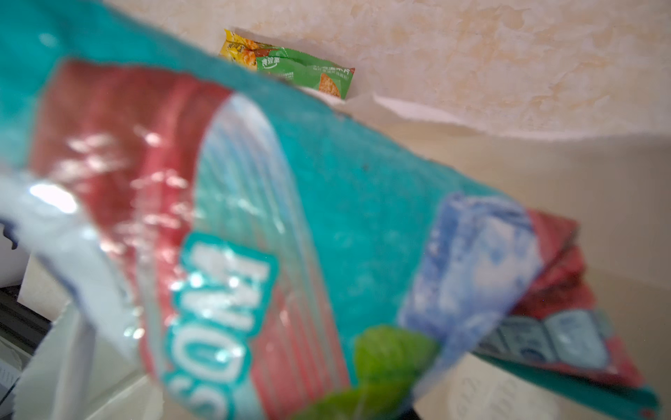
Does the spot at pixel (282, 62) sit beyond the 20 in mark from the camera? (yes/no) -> no
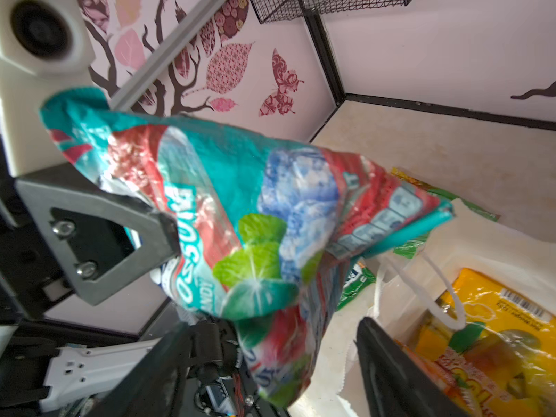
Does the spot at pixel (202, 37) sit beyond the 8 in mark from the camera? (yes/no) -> yes
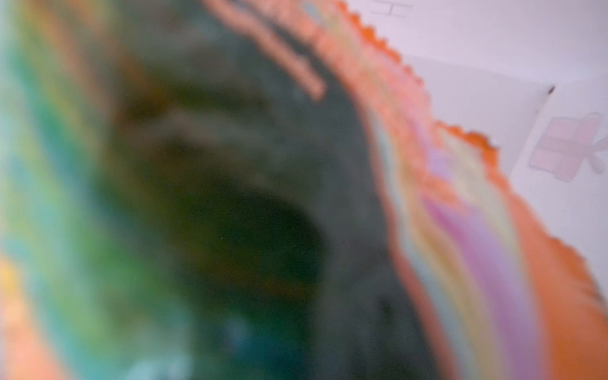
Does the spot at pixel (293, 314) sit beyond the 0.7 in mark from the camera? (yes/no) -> yes
